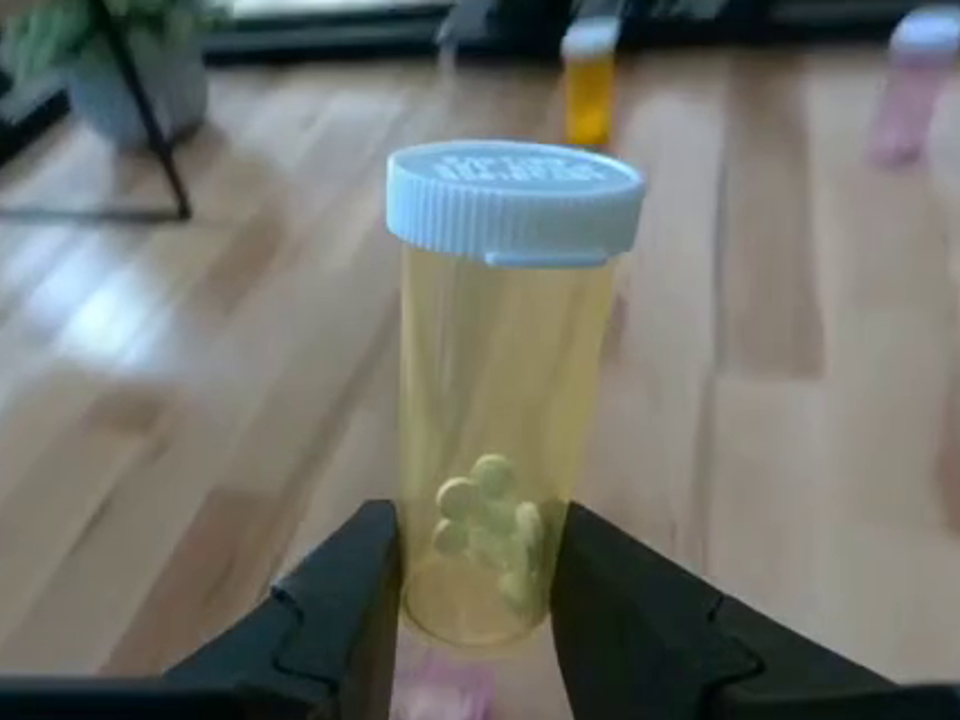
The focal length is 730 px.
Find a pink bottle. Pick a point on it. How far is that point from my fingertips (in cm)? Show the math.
Where the fingertips would meet: at (486, 538), depth ≈ 11.0 cm
Pink bottle: at (920, 68), depth ≈ 33.1 cm
Ahead = object depth - fingertip depth = 33.1 - 11.0 = 22.1 cm
Right of the fingertips ≈ 22.1 cm
Down from the fingertips ≈ -17.6 cm
Distance = √(ahead² + right² + down²) = √(22.1² + 22.1² + (-17.6)²) = 35.9 cm
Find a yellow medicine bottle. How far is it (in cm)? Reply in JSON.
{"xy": [511, 212], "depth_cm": 7.3}
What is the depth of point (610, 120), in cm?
41.3
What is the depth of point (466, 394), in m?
0.087
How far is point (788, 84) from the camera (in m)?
0.432
